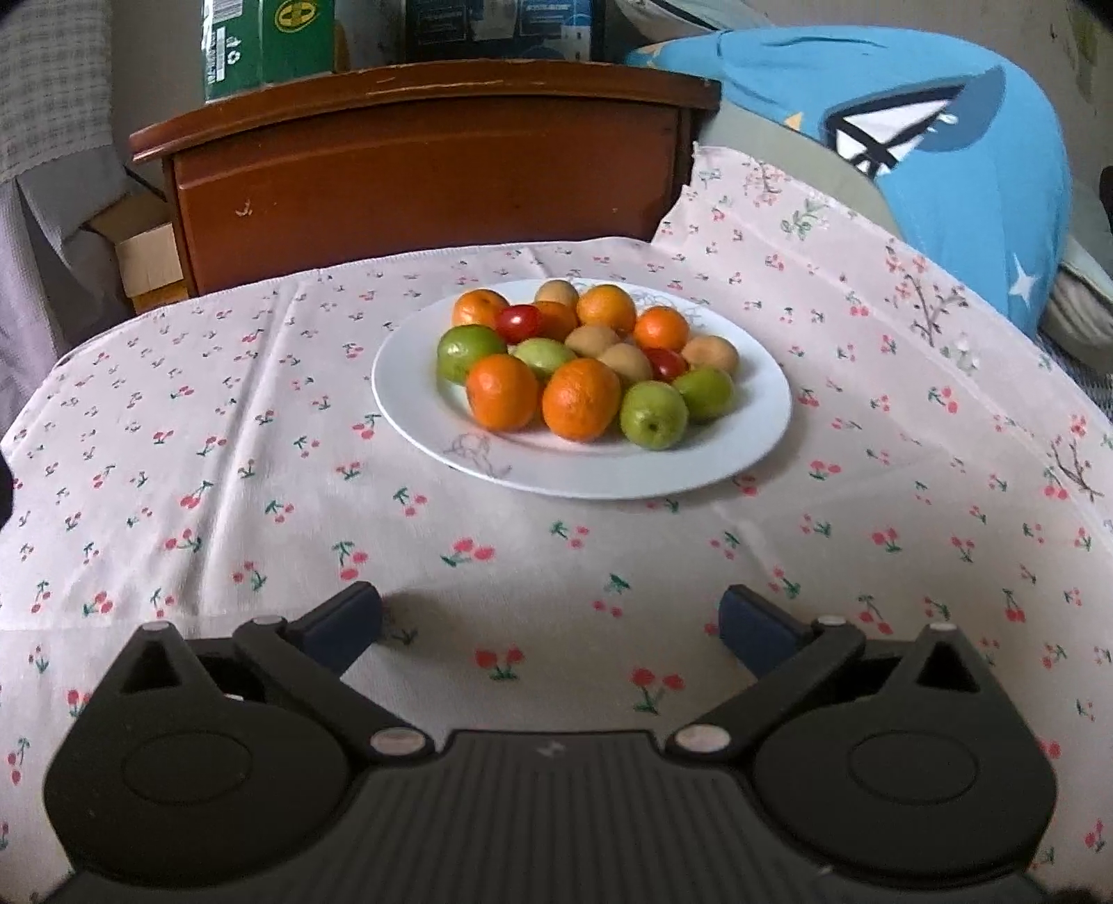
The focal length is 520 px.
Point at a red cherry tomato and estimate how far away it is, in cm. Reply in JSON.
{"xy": [519, 321], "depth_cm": 23.3}
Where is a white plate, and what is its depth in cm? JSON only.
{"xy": [426, 409], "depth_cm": 21.2}
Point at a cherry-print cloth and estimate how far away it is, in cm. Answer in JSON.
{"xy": [210, 469], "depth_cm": 19.7}
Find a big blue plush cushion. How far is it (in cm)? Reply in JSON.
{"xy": [929, 136], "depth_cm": 17.1}
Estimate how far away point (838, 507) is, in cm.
18.4
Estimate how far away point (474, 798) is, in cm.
4.7
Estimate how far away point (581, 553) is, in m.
0.168
